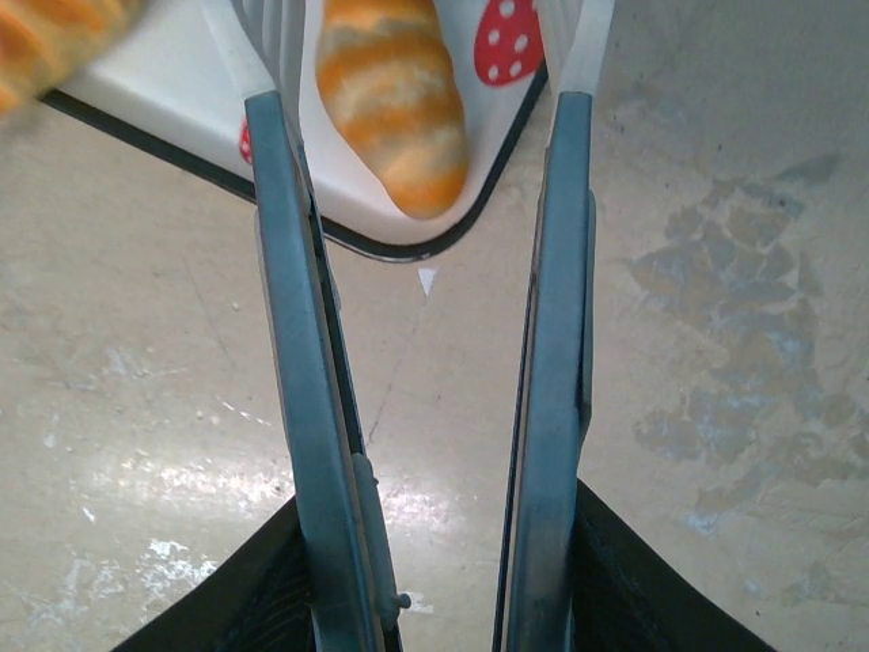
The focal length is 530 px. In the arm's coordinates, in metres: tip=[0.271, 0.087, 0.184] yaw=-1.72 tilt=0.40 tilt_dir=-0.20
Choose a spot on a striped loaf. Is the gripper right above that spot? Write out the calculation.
Striped loaf: pixel (387, 102)
Spot straight below the gripper: (437, 358)
Error right in the picture ≈ -0.020 m
Error up in the picture ≈ 0.114 m
Picture right, in the arm's axes = (cos(yaw), sin(yaw)) = (cos(-1.72), sin(-1.72)) = (-0.149, -0.989)
Picture up, in the arm's axes = (-sin(yaw), cos(yaw)) = (0.989, -0.149)
Move = error right × picture right + error up × picture up = -0.020 × (-0.149, -0.989) + 0.114 × (0.989, -0.149) = (0.116, 0.003) m
Target = tip + move = (0.271, 0.087) + (0.116, 0.003) = (0.387, 0.090) m
Length of the move = √(0.116² + 0.003²) = 0.116 m
Lined up (within 0.02 m)? 0.116 ≥ 0.02, so no
